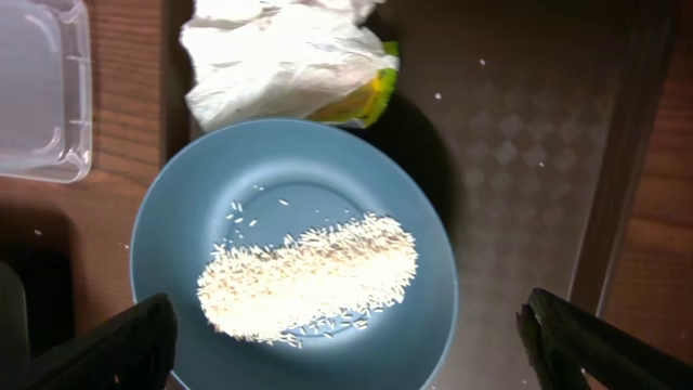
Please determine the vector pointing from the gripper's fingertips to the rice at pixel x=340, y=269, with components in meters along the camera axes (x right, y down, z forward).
-0.002, 0.017, 0.147

